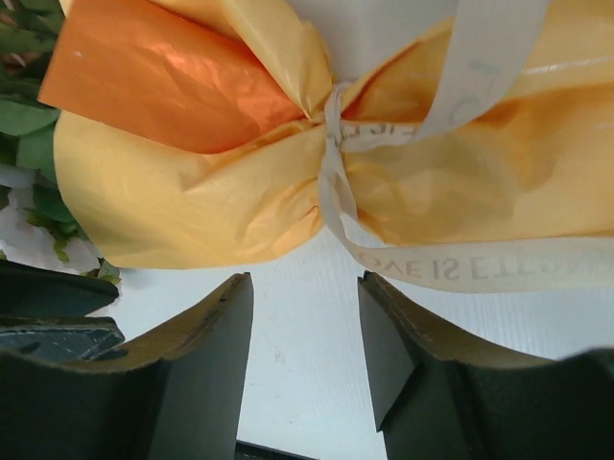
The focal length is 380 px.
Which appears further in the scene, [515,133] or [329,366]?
[329,366]

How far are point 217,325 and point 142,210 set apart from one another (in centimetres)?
13.2

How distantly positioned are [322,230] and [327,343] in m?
0.09

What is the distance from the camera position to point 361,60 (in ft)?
0.65

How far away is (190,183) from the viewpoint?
184 mm

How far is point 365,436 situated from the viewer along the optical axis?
30.5 cm

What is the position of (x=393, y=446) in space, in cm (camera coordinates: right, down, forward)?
(2.1, 5.2, 9.2)

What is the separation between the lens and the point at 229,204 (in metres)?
0.19

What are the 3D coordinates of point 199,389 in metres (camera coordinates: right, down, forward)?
(-0.022, 0.032, 0.076)

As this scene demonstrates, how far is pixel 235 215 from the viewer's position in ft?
0.65

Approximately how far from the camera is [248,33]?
15.8 cm

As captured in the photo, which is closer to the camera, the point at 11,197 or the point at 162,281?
the point at 11,197

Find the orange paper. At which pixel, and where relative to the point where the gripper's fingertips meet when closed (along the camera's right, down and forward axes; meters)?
(174, 201), offset (-0.067, -0.035, 0.042)

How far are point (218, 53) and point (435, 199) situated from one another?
0.12m

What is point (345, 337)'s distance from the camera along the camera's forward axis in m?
0.27

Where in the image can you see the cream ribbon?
(480, 67)

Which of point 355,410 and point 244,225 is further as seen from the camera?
point 355,410

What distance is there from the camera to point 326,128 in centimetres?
17.1

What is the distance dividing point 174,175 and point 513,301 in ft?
0.64
